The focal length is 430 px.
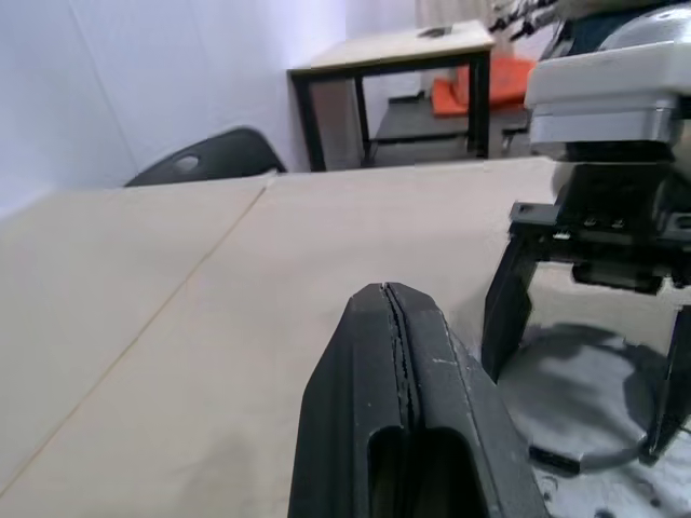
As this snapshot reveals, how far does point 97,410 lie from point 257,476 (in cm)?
12.3

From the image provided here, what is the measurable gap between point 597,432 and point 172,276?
1.107 ft

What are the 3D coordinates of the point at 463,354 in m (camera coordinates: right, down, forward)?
(0.020, 0.016, 0.071)

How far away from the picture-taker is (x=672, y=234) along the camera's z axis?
15.7cm

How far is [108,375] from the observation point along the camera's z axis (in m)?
0.280

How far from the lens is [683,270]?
15.9 centimetres

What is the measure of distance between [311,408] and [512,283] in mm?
145

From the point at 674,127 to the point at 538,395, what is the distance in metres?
0.121

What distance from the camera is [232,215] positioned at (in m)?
0.481

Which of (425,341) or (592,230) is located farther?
(592,230)

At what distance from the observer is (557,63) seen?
136 mm

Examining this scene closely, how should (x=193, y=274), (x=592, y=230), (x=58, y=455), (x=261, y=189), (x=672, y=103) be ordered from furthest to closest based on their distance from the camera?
(x=261, y=189), (x=193, y=274), (x=58, y=455), (x=592, y=230), (x=672, y=103)

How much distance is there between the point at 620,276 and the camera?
178 millimetres

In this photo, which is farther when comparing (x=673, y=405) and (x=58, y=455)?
(x=58, y=455)

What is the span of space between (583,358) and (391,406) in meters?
0.181

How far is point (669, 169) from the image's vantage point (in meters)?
0.154

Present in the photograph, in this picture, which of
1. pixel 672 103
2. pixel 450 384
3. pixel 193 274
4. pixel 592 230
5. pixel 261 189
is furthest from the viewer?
pixel 261 189

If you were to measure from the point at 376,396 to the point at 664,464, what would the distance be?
0.547 ft

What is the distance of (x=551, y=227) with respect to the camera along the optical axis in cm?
17.8

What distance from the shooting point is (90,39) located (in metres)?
0.773

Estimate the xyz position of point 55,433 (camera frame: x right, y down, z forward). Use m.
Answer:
(-0.170, 0.102, 0.244)

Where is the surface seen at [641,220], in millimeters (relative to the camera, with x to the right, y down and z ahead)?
(111, -15, 158)

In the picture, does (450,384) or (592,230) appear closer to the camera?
(450,384)
